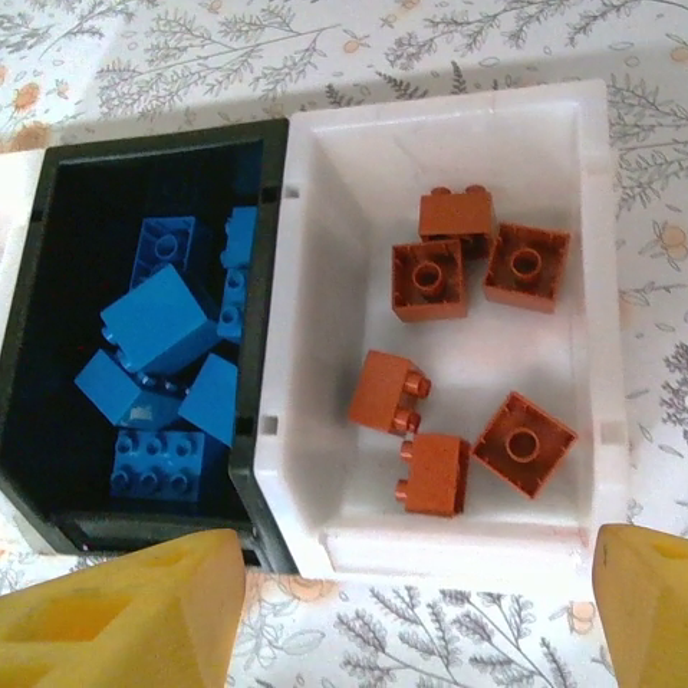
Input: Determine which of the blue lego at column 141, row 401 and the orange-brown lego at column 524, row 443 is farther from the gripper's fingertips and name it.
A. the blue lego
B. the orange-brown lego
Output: A. the blue lego
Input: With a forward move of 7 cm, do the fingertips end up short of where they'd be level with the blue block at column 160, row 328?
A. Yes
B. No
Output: A. Yes
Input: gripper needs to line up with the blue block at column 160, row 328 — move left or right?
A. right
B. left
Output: B. left
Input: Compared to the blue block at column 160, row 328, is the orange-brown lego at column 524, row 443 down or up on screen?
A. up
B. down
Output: B. down
